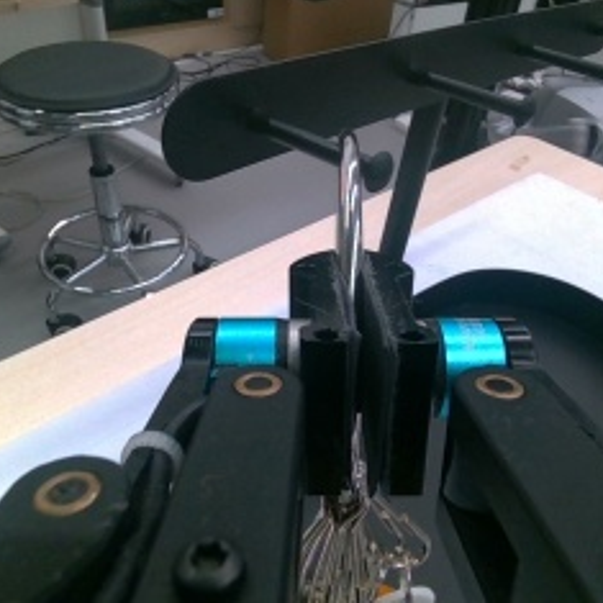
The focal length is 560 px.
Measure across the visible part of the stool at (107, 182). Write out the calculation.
True size ≈ 52.7 cm
Edges: (72, 41), (135, 290)
Size in pixels = √((135 - 72)² + (290 - 41)²) = 257 px
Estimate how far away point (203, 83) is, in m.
0.127
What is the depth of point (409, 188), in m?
0.232
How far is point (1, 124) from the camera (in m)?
1.888
